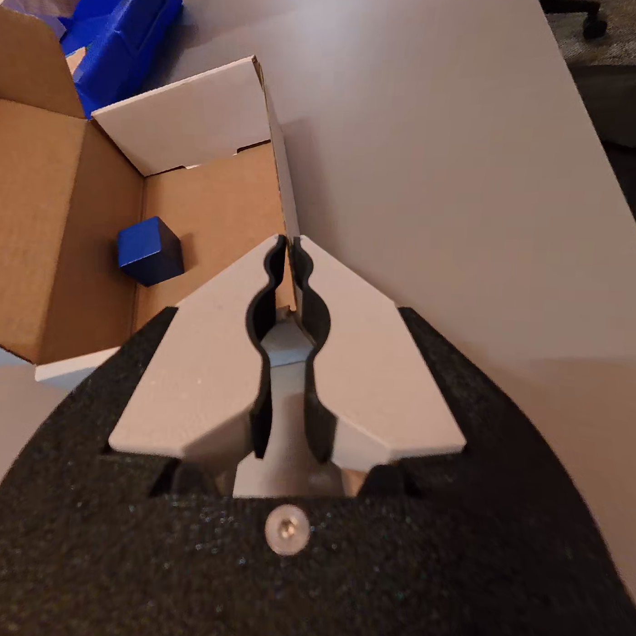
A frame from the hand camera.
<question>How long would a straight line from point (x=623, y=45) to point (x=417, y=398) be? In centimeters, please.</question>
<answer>About 165.4 cm.</answer>
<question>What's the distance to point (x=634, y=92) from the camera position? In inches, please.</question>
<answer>About 10.4 in.</answer>
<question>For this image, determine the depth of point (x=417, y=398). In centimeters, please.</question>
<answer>About 7.7 cm.</answer>
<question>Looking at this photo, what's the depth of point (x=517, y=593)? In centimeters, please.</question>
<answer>About 5.0 cm.</answer>
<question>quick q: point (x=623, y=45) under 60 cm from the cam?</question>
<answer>No.</answer>
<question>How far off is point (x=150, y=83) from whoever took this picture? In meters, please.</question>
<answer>About 0.287 m.</answer>
